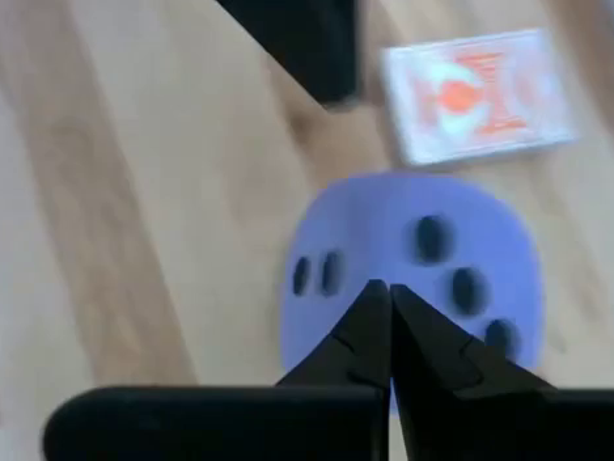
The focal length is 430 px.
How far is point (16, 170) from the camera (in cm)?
21.8
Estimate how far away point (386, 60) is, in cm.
22.3
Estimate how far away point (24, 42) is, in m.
0.228
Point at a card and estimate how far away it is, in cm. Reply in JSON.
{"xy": [477, 100], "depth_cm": 22.4}
